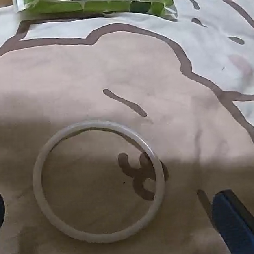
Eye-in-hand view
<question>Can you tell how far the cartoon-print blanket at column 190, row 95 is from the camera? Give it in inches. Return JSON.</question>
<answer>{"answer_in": 8.4}</answer>
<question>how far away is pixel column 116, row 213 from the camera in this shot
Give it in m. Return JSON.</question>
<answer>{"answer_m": 0.146}</answer>
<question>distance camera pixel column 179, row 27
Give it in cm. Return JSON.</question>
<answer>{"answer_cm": 27.3}</answer>
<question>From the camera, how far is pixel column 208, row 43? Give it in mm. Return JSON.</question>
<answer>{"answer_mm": 268}</answer>
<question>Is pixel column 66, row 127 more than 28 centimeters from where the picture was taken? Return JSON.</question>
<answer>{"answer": false}</answer>
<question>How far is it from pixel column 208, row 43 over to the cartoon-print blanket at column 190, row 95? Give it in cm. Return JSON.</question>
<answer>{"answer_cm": 9.6}</answer>
